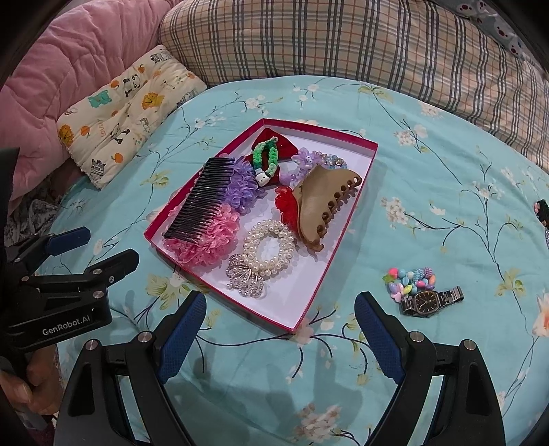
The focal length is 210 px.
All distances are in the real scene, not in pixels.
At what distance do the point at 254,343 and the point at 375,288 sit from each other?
13.0cm

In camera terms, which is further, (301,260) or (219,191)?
(219,191)

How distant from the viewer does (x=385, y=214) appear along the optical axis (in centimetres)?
24.3

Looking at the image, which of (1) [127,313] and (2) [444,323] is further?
(1) [127,313]

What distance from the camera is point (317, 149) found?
316 mm

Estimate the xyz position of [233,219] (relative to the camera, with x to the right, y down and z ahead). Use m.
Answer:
(-0.049, -0.019, 0.230)

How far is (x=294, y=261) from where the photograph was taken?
0.217m

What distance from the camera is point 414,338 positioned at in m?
0.065

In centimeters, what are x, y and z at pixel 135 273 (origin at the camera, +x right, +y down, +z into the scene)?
(-18.1, 4.6, 22.2)

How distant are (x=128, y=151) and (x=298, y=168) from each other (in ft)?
1.369

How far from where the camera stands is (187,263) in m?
0.215

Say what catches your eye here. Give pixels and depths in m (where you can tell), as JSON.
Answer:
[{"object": "metal watch", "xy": [429, 302], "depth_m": 0.174}, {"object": "red-rimmed shallow box", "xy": [327, 259]}, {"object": "pearl bracelet", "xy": [269, 249]}, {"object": "pink quilt", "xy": [58, 69]}, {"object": "dark comb", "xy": [202, 202], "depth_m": 0.230}, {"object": "colourful bead bracelet", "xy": [410, 280]}]

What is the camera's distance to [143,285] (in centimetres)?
21.0

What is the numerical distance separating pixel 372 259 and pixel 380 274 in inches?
0.76

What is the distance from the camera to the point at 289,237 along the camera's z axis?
0.729 feet

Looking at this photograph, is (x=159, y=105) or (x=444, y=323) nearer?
(x=444, y=323)

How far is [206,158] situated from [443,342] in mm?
423

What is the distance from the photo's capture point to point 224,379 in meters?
0.152
